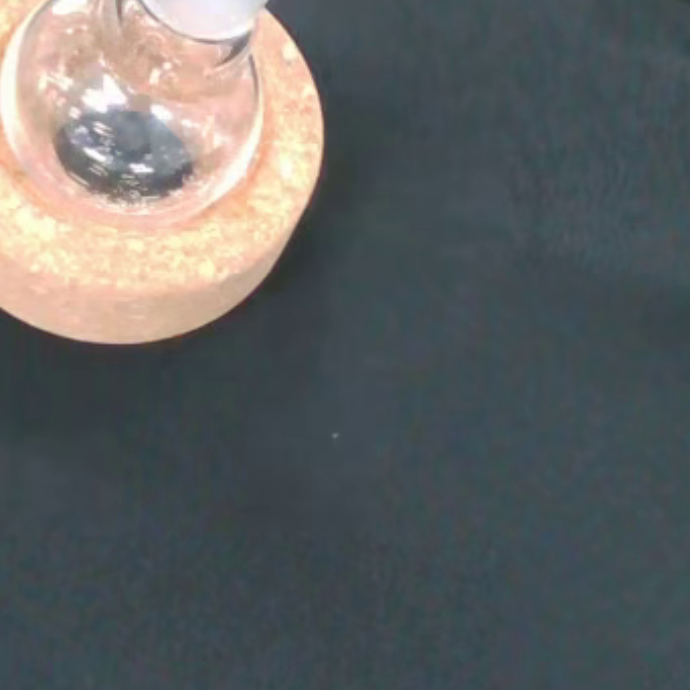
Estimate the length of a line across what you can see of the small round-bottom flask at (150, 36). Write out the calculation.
Real size ~ 4.1 cm
Edge pixels: (39, 6), (253, 65)
Apparent size = sqrt((253 - 39)**2 + (65 - 6)**2) = 222 px
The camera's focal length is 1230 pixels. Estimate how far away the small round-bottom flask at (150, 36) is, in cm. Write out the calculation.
Distance from the camera = focal length * real size / apparent size = 1230 * 4.1 / 222 = 22.7 cm
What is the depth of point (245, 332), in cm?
26.3
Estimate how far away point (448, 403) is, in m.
0.270
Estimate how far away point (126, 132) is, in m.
0.228
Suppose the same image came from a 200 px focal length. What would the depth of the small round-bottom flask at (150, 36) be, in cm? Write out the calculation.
Distance from the camera = focal length * real size / apparent size = 200 * 4.1 / 222 = 3.7 cm
